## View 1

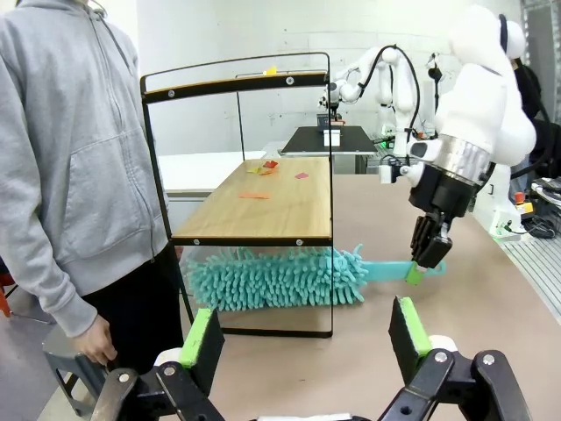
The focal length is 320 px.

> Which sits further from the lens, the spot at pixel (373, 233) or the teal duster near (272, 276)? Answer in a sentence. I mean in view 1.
The spot at pixel (373, 233) is the more distant one.
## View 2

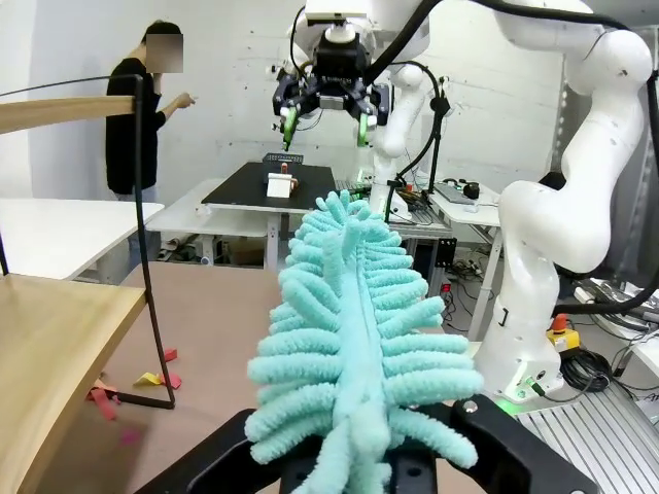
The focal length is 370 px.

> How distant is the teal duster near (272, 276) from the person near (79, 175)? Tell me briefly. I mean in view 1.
Roughly 37.1 cm.
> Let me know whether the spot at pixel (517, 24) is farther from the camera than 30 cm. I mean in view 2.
yes
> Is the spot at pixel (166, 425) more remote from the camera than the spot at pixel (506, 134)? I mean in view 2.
no
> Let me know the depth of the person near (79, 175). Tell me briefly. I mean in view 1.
Around 45.8 cm.
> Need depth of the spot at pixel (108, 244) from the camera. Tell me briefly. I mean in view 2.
81.1 cm, roughly.
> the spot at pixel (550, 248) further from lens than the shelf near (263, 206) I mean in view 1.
yes
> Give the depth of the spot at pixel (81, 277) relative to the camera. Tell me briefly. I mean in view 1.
Approximately 48.3 cm.
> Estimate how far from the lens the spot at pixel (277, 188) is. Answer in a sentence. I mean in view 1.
I'd say 52.7 cm.
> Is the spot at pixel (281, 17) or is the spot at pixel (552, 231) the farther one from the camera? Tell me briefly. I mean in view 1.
The spot at pixel (281, 17), by depth.
